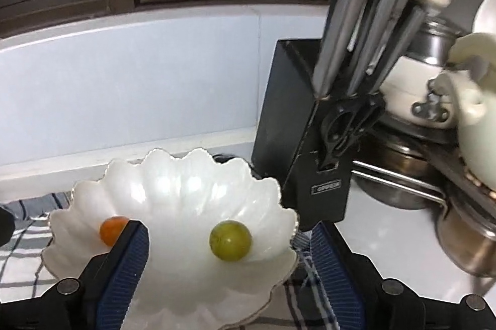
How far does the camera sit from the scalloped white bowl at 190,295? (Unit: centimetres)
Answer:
It's roughly 30.5cm from the lens.
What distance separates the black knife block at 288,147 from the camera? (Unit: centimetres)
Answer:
Close to 35.3cm.
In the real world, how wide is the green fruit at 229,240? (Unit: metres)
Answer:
My estimate is 0.047m.
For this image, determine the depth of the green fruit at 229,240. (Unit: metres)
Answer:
Maybe 0.327m.
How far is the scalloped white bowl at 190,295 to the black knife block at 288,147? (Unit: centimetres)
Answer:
My estimate is 19.9cm.
